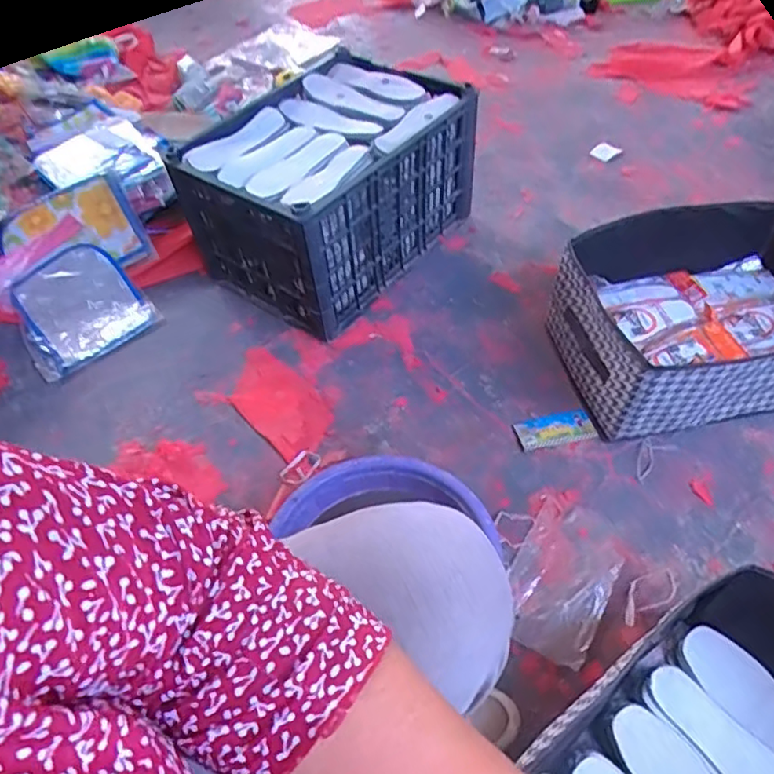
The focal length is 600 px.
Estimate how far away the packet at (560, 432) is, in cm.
96.0
